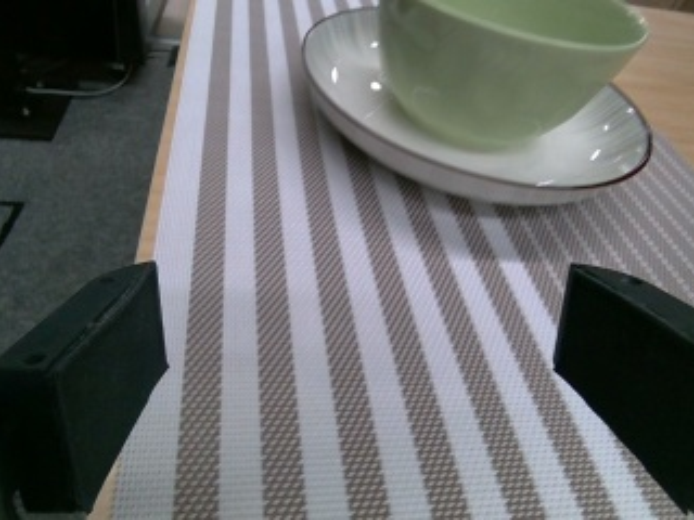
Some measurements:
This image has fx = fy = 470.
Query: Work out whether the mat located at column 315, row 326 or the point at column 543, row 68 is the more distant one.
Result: point at column 543, row 68
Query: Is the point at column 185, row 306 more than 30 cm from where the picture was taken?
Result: nope
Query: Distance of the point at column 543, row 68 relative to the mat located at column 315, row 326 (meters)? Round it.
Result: 0.13
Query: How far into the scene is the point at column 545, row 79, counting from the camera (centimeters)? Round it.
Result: 19
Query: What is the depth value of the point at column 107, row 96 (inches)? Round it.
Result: 52
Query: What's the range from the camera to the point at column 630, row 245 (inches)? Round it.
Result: 9
